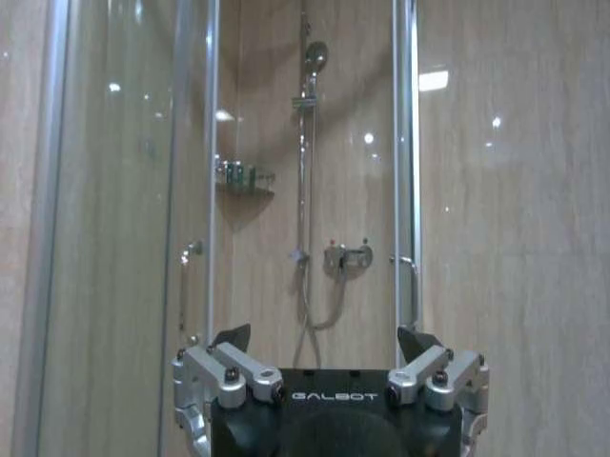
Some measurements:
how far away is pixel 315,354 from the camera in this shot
Its depth is about 1291 millimeters.

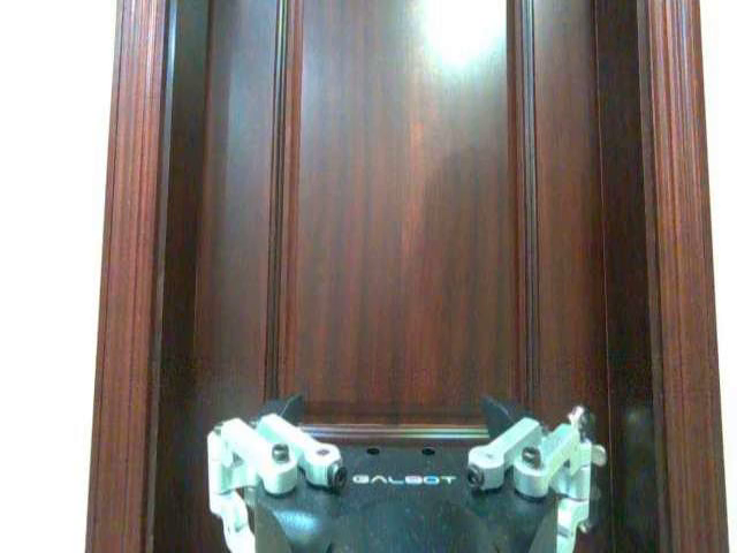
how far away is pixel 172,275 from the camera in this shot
Its depth is about 532 millimeters.

